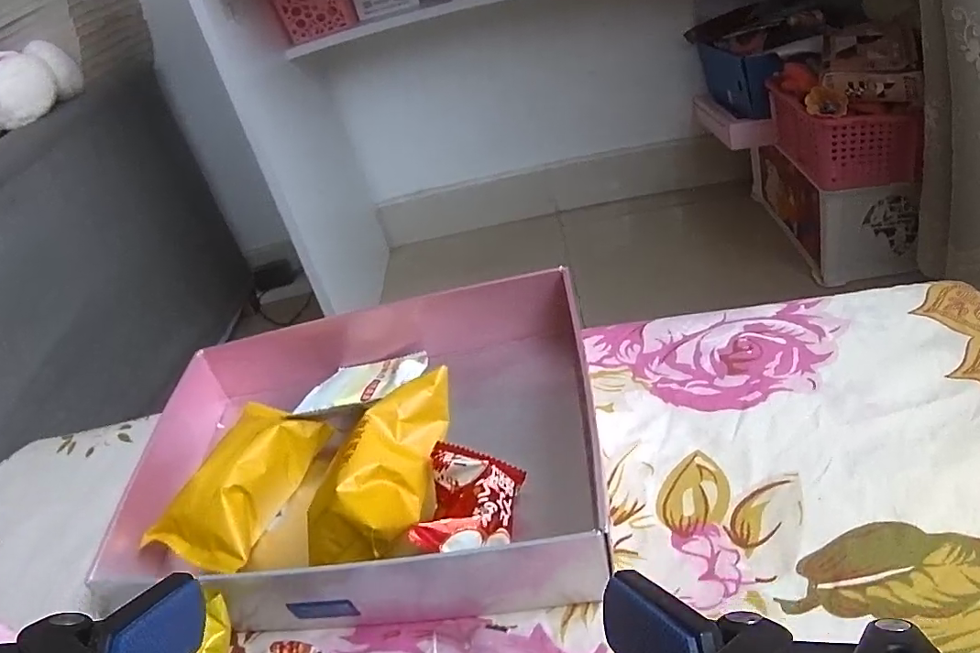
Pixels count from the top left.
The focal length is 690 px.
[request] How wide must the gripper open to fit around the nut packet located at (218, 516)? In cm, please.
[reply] 4.6 cm
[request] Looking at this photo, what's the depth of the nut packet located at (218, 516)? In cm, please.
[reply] 32.5 cm
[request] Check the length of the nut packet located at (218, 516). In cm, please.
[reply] 9.6 cm
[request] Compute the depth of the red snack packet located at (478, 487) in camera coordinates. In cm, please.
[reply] 29.2 cm
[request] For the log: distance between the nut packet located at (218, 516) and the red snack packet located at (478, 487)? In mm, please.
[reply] 128 mm
